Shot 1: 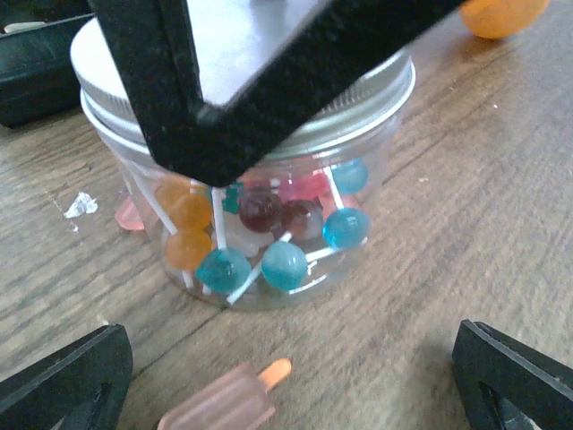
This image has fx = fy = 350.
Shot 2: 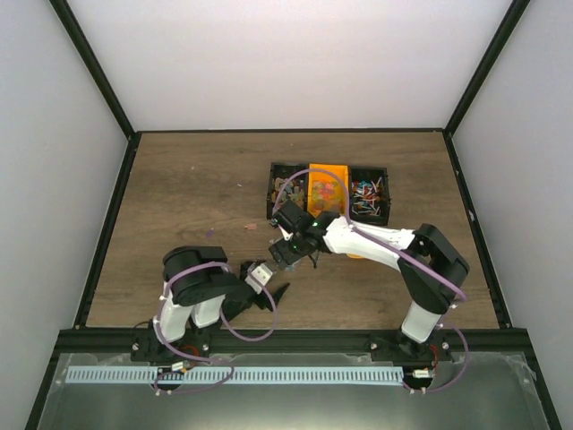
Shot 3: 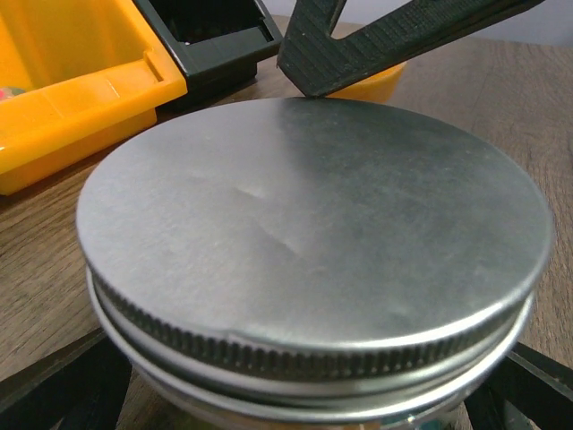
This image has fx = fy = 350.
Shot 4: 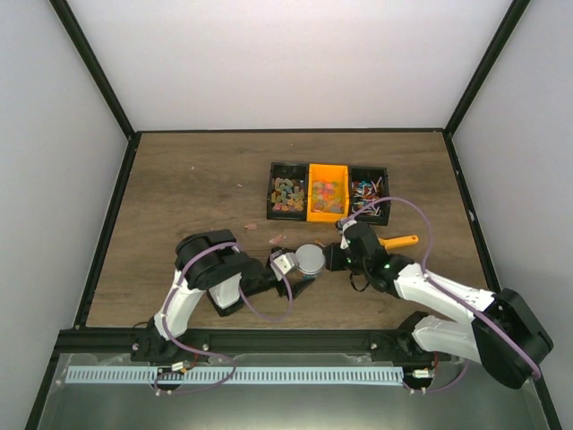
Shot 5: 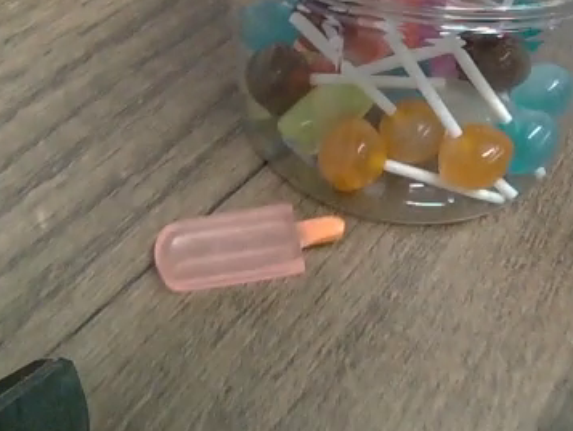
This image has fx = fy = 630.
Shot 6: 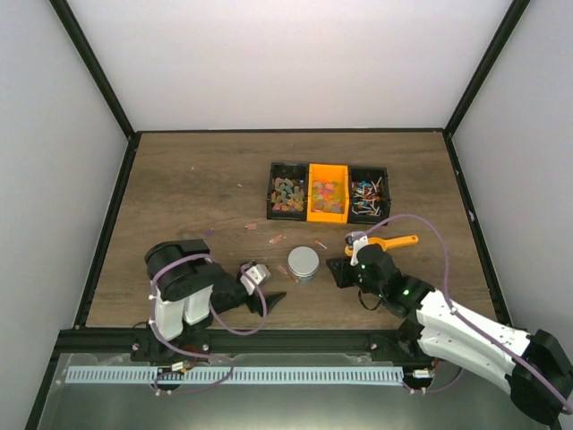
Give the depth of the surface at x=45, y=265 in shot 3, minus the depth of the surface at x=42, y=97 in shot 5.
-2.8 cm.
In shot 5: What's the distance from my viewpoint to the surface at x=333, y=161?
Approx. 12.6 cm.
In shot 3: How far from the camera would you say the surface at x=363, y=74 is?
Approx. 9.1 cm.
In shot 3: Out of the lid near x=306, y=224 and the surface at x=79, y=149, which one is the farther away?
The surface at x=79, y=149.
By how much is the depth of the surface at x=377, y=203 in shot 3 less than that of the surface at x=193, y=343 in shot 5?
5.6 cm.
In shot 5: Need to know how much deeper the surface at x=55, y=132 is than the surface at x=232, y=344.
Approx. 3.2 cm.
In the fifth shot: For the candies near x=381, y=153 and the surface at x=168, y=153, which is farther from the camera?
The surface at x=168, y=153.
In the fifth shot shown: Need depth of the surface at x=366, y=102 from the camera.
Approx. 11.3 cm.
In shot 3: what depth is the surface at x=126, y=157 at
Approx. 7.6 cm.
